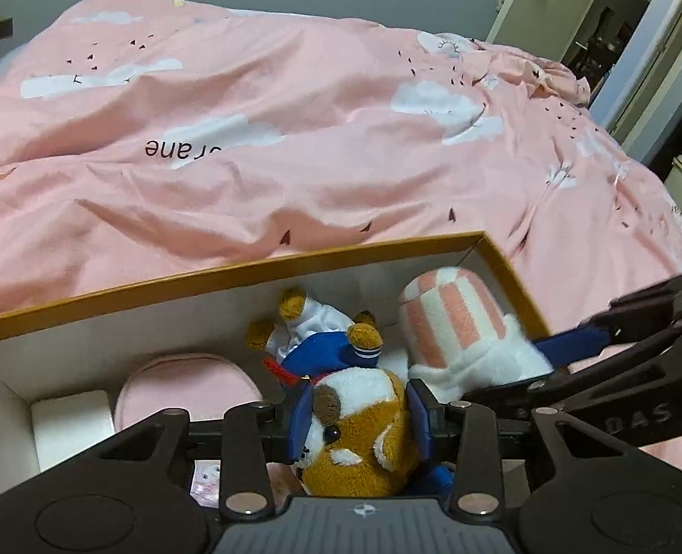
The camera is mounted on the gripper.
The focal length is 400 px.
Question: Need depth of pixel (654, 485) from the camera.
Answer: 4.8 centimeters

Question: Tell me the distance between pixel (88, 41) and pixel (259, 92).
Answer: 43.0 centimeters

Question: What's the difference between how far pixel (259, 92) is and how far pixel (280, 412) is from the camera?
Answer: 31.3 centimeters

